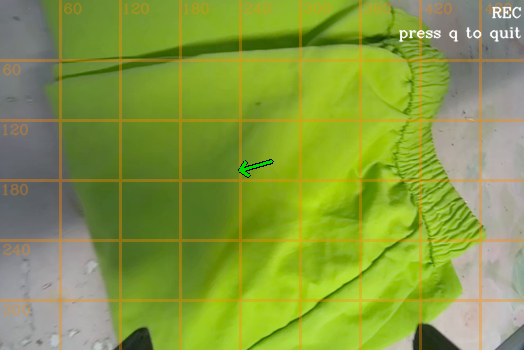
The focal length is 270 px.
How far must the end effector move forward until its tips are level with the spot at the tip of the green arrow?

roughly 10.4 cm

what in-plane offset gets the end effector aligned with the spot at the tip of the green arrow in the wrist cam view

left: 2.6 cm, up: 1.2 cm

